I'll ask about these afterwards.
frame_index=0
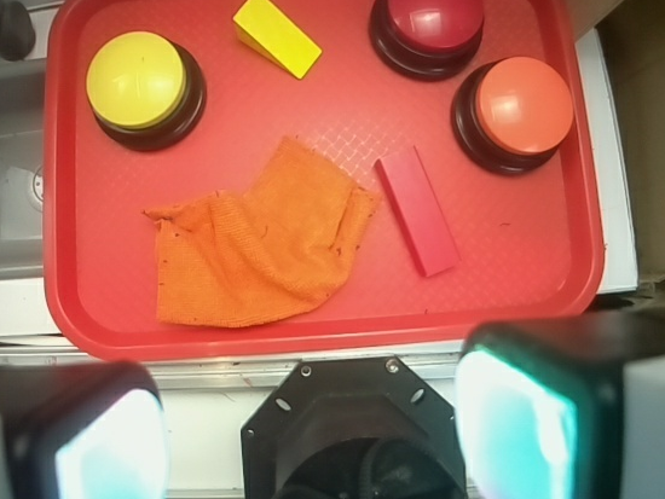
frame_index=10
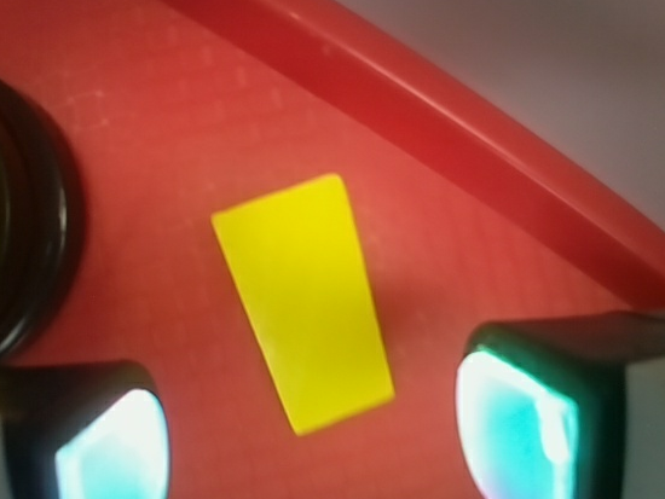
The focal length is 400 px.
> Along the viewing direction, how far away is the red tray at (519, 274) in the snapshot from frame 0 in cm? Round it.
The camera is 31 centimetres from the red tray at (519, 274) in the snapshot from frame 0.
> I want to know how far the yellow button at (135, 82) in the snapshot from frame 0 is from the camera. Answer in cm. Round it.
The yellow button at (135, 82) in the snapshot from frame 0 sits about 26 centimetres away.
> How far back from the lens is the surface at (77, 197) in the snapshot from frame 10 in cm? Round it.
Close to 10 centimetres.
